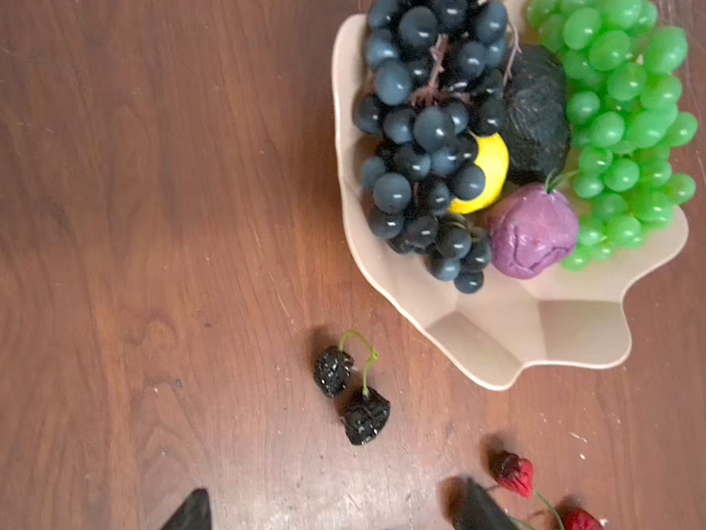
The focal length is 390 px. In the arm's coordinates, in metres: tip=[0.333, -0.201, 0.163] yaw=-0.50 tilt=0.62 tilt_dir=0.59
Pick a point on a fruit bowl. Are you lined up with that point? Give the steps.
Fruit bowl: at (553, 318)
Spot straight below the gripper: (258, 388)
Error right in the picture ≈ 0.183 m
Error up in the picture ≈ 0.037 m
Picture right, in the arm's axes = (cos(yaw), sin(yaw)) = (cos(-0.50), sin(-0.50)) = (0.878, -0.479)
Picture up, in the arm's axes = (-sin(yaw), cos(yaw)) = (0.479, 0.878)
Move = error right * picture right + error up * picture up = 0.183 * (0.878, -0.479) + 0.037 * (0.479, 0.878) = (0.178, -0.055) m
Target = tip + move = (0.333, -0.201) + (0.178, -0.055) = (0.511, -0.256) m
Length of the move = sqrt(0.178^2 + (-0.055)^2) = 0.186 m
Lined up (within 0.02 m)? 0.186 >= 0.02, so no
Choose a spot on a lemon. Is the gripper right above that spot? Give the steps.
Lemon: at (498, 160)
Spot straight below the gripper: (258, 388)
Error right in the picture ≈ 0.131 m
Error up in the picture ≈ 0.125 m
Picture right, in the arm's axes = (cos(yaw), sin(yaw)) = (cos(-0.50), sin(-0.50)) = (0.878, -0.479)
Picture up, in the arm's axes = (-sin(yaw), cos(yaw)) = (0.479, 0.878)
Move = error right * picture right + error up * picture up = 0.131 * (0.878, -0.479) + 0.125 * (0.479, 0.878) = (0.175, 0.047) m
Target = tip + move = (0.333, -0.201) + (0.175, 0.047) = (0.508, -0.154) m
Length of the move = sqrt(0.175^2 + 0.047^2) = 0.181 m
Lined up (within 0.02 m)? 0.181 >= 0.02, so no
